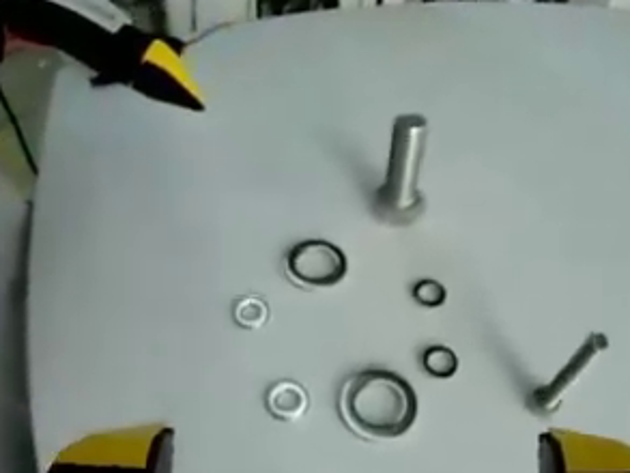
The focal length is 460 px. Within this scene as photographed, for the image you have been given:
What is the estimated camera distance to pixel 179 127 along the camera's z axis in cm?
35.3

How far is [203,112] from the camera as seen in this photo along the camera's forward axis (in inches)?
14.53

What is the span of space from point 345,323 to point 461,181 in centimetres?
14.3

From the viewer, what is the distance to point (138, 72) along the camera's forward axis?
22.6 cm

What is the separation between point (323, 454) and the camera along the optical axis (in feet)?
0.588

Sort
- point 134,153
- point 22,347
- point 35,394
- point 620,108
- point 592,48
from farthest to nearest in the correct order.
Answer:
point 592,48 → point 620,108 → point 134,153 → point 22,347 → point 35,394

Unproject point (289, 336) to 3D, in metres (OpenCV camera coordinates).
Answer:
(-0.013, 0.049, 0.221)

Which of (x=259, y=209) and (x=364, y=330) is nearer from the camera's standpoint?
(x=364, y=330)

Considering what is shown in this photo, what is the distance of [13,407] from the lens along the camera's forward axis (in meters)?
0.196

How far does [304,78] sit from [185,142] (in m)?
0.138

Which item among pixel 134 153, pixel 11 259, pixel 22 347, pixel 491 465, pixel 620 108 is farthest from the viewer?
pixel 620 108

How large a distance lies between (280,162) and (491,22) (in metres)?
0.441

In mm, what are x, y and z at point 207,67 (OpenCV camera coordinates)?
(-110, -171, 433)

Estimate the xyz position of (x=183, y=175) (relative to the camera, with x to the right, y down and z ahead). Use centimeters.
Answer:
(-9.2, -4.3, 31.0)

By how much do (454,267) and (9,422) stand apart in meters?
0.264

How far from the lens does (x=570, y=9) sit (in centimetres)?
67.3

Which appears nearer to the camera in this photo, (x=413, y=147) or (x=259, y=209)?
(x=413, y=147)

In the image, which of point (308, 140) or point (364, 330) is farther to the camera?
point (308, 140)

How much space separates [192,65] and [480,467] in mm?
434

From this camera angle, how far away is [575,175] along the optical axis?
31.4 cm

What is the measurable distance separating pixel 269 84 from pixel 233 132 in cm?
8.3

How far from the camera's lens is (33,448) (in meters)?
0.182

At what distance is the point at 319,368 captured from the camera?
0.209 metres
